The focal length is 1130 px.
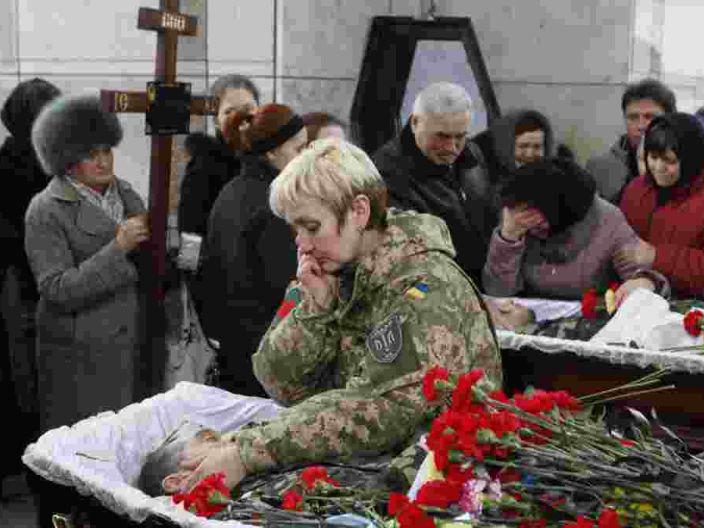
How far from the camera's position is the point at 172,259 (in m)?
4.56

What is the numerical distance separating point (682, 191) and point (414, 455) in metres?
2.52

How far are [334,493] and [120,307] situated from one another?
206cm

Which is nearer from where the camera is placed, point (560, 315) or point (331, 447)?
point (331, 447)

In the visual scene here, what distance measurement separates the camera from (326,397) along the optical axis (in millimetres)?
2707

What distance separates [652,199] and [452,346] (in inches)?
97.8

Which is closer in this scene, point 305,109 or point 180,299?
point 180,299

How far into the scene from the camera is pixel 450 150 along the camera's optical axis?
4.63m

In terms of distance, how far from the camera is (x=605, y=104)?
7135mm

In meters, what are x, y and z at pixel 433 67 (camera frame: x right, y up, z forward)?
(0.52, 1.26, 7.26)

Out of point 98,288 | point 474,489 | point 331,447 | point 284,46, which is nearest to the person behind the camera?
point 474,489

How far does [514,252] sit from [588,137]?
268 centimetres

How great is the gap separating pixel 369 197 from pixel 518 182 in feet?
6.61

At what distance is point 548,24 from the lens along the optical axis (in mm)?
7366

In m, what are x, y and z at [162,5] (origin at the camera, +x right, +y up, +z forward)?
(-0.72, 0.98, 4.28)

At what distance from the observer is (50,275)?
4207mm

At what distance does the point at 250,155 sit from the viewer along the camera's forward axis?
4266mm

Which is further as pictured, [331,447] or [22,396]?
[22,396]

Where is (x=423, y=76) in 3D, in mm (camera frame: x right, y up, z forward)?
(458, 1193, 7224)

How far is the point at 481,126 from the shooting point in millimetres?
7150

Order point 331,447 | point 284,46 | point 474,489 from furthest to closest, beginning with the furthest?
point 284,46 > point 331,447 > point 474,489

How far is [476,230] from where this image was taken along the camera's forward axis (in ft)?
16.3

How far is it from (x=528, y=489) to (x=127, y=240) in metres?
2.45
